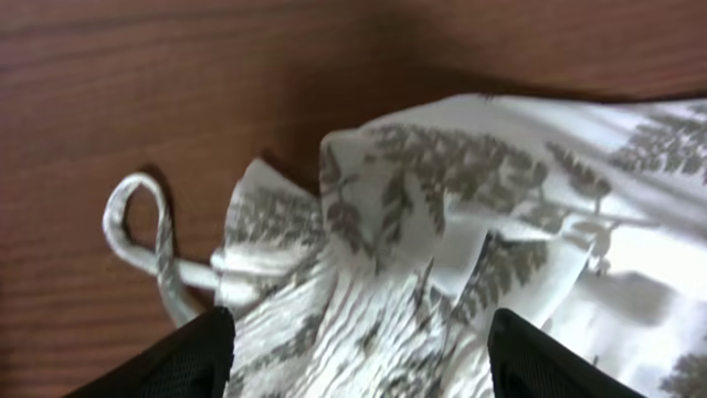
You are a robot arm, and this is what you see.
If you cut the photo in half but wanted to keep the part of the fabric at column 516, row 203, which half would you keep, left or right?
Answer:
right
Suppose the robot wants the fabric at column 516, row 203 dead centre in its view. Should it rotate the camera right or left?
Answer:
right
